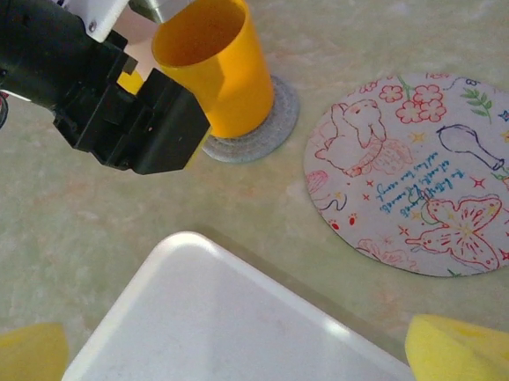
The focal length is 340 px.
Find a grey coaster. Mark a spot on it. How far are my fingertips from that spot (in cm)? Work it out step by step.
Where the fingertips would meet: pixel (236, 335), depth ≈ 9.3 cm
Grey coaster: pixel (255, 139), depth ≈ 32.3 cm
Ahead = object depth - fingertip depth = 32.3 - 9.3 = 23.0 cm
Right of the fingertips ≈ 2.3 cm
Down from the fingertips ≈ -9.5 cm
Total distance = √(ahead² + right² + down²) = √(23.0² + 2.3² + (-9.5)²) = 25.0 cm
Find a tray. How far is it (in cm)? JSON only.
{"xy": [210, 333], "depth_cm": 26.3}
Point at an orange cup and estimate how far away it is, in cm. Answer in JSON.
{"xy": [214, 63], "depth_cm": 24.4}
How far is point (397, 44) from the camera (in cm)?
32.1
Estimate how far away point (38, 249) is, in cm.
36.4
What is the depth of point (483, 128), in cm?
26.0
